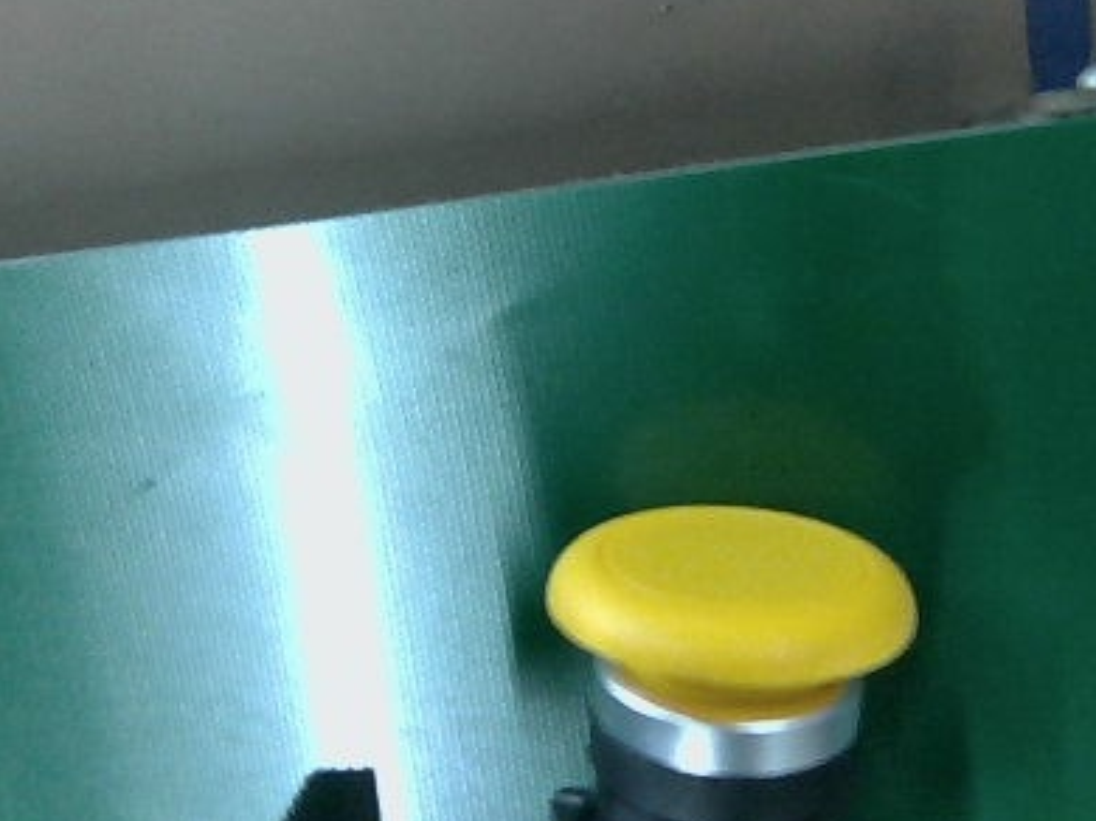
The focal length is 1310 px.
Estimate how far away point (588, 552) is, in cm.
15.1
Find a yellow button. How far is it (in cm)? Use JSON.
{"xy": [734, 614], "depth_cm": 14.0}
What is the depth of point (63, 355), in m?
0.169
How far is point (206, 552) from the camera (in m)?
0.170
